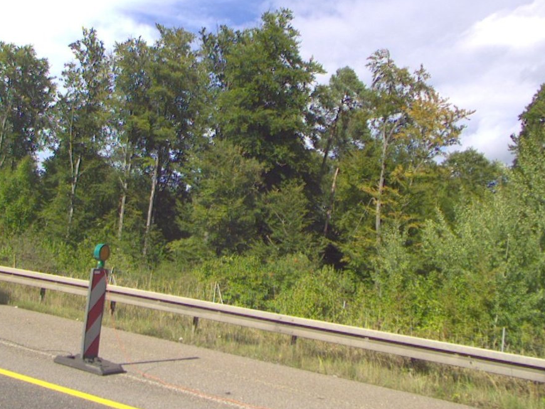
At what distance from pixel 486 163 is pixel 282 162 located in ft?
74.3

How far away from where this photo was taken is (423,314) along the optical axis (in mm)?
22741

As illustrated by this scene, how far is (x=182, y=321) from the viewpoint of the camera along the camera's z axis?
38.0 feet

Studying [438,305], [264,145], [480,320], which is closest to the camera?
[480,320]

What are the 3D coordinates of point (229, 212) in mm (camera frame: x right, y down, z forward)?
(-3156, 535, 44452)

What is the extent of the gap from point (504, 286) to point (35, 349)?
19.0 m

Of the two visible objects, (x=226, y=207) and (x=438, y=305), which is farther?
(x=226, y=207)

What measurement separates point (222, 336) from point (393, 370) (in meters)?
3.31

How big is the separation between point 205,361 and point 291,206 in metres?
34.6

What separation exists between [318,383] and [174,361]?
2.04 meters

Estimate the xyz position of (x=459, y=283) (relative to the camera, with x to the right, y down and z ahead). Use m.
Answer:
(7.12, 2.98, 24.78)

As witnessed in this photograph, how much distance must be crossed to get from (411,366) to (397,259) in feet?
60.9

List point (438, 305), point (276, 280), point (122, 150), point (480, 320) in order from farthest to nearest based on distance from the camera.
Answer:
point (122, 150), point (438, 305), point (276, 280), point (480, 320)

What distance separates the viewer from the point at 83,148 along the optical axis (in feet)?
235

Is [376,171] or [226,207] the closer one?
[226,207]

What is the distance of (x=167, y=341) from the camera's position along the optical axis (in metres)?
10.3

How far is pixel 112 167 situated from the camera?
241 feet

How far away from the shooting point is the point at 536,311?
870 inches

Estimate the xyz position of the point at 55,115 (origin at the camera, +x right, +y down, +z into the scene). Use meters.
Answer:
(-26.71, -10.63, 74.50)

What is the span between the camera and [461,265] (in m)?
26.1

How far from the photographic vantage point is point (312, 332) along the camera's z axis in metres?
10.1

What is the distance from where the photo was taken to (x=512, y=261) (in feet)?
74.8
